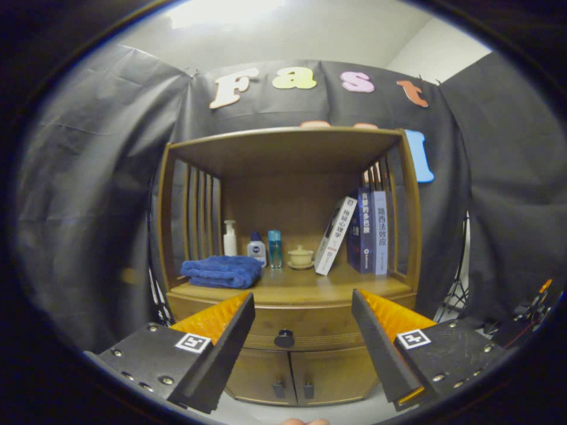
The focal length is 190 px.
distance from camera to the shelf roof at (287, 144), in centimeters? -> 45.0 centimeters
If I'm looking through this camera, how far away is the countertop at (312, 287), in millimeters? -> 410 millimeters
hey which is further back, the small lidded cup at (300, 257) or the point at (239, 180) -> the point at (239, 180)
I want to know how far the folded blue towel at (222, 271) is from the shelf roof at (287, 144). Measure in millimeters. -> 378 millimeters
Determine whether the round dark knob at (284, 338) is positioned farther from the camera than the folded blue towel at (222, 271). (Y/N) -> N
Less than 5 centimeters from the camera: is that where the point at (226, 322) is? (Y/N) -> N
